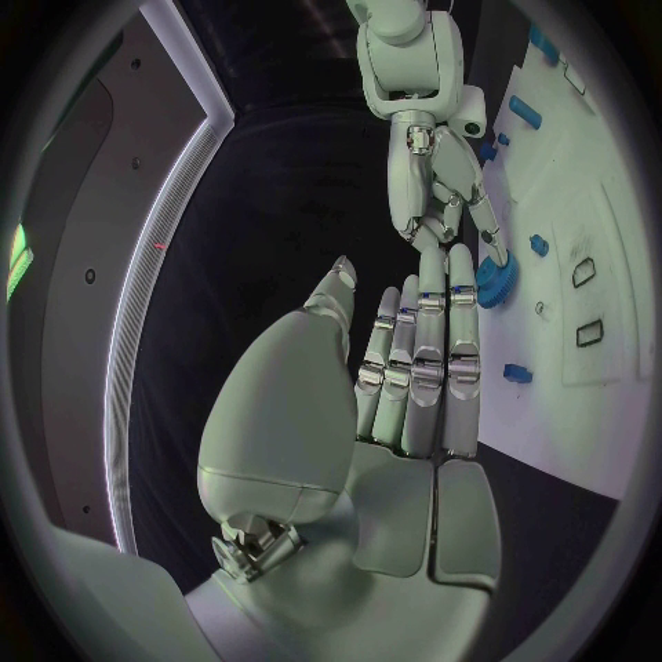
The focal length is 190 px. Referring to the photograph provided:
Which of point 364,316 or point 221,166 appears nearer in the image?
point 364,316

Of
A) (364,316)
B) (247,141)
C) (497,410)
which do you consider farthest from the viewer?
(247,141)

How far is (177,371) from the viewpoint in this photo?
77.9 centimetres

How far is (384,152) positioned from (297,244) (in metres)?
0.515

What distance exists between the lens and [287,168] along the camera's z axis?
2.461 ft

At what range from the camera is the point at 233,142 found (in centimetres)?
88.4

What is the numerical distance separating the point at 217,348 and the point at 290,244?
18.60 inches

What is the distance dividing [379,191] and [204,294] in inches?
34.13

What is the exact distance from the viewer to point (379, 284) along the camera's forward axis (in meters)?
0.621

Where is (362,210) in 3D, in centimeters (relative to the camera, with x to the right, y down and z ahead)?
(10.3, -37.4, 66.3)

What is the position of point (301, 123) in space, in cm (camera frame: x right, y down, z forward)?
(-18.0, -90.0, 77.0)

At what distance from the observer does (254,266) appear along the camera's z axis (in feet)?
2.403

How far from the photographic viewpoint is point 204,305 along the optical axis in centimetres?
77.7

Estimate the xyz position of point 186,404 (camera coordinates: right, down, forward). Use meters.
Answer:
(-0.729, 0.283, 0.743)

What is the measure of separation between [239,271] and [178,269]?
0.517 m

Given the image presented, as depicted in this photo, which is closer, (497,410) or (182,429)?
(497,410)

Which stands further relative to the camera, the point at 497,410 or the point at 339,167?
the point at 339,167

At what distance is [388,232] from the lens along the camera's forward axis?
0.635 meters

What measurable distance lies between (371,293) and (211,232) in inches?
33.62

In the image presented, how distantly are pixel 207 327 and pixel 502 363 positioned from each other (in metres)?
0.983

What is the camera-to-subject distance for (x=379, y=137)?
684mm

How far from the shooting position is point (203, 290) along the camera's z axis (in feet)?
2.589

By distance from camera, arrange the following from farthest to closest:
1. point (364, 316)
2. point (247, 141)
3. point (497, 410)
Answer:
point (247, 141)
point (364, 316)
point (497, 410)
